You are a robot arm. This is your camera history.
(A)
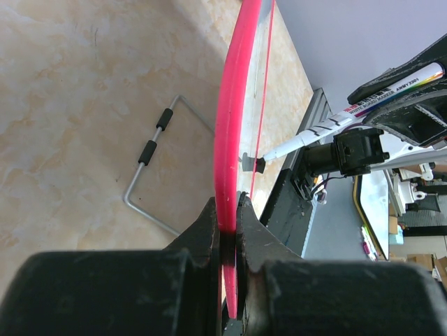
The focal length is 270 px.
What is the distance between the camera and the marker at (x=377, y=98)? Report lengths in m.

0.175 m

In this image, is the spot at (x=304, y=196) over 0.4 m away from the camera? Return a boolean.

True

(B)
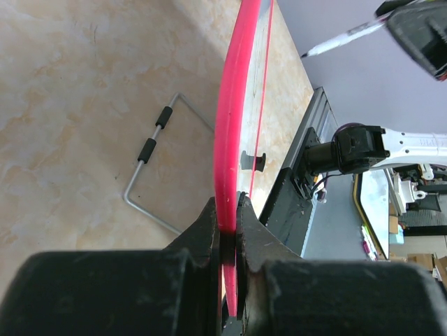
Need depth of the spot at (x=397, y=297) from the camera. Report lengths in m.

0.033 m

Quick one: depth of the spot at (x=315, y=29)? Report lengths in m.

0.714 m

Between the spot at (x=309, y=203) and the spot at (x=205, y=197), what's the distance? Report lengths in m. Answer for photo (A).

0.309 m

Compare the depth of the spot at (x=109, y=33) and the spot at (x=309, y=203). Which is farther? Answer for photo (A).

The spot at (x=309, y=203)

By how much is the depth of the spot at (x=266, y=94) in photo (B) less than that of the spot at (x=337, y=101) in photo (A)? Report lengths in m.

0.283 m

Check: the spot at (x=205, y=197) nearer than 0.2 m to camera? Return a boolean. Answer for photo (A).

False

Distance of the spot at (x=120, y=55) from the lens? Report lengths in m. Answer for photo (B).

0.276 m

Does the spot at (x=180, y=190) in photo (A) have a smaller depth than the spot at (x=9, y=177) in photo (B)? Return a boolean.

False

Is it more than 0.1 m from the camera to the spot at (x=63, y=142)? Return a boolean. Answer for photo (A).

True

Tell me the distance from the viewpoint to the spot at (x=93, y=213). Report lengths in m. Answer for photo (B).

0.229 m

